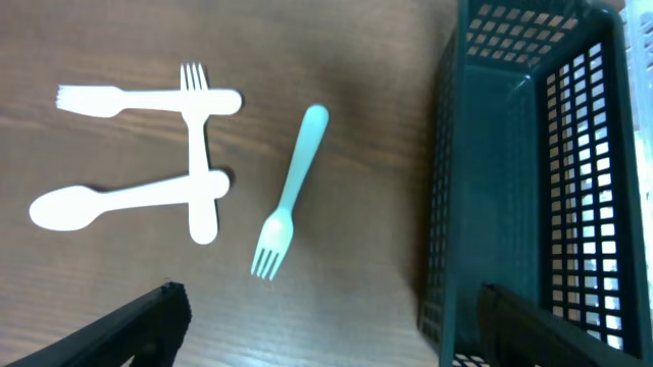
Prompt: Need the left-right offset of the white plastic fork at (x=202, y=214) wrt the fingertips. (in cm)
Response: Roughly 10.6 cm left.

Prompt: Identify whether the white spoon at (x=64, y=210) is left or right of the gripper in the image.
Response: Left.

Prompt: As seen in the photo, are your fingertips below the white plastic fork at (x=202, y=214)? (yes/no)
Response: Yes.

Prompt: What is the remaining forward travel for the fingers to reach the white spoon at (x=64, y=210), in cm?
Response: The white spoon at (x=64, y=210) is 16.1 cm ahead.

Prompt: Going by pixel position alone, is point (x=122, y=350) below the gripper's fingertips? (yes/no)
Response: Yes.

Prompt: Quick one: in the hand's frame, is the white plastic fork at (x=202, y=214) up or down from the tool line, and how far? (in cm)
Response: It's 7.3 cm down in the gripper's frame.

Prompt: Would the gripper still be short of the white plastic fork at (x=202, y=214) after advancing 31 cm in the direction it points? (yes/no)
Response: No

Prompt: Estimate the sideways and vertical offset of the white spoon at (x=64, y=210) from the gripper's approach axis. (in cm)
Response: You'd move 21.6 cm left and 6.6 cm down.

